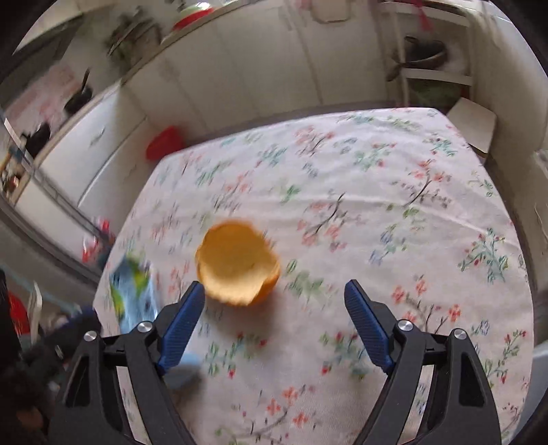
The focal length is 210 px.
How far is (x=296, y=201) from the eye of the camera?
0.198 meters

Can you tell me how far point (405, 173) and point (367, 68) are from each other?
97.0 cm

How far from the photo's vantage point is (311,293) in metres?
0.145

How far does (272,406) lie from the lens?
10.5cm

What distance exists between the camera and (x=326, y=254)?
0.518ft

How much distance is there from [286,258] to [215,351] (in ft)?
0.314

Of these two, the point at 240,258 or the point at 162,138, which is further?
the point at 162,138

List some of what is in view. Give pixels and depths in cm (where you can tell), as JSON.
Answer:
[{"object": "orange peel", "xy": [236, 262], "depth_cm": 15.6}, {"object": "carton", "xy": [132, 291]}]

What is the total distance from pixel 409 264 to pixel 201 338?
17.3cm

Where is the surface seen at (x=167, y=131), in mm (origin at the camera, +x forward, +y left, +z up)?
(1160, 704, 648)

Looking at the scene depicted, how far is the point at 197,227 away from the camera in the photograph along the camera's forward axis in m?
0.229

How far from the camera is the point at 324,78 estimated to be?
2.747ft

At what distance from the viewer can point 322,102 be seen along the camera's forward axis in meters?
0.967

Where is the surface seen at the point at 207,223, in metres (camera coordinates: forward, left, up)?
(0.225, 0.074, 0.007)

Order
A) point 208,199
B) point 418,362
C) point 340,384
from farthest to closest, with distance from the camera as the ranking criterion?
point 208,199 > point 340,384 > point 418,362

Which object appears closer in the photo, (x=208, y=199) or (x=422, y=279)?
(x=422, y=279)

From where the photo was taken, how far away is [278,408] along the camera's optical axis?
0.103m

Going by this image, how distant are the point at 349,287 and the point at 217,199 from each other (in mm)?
186
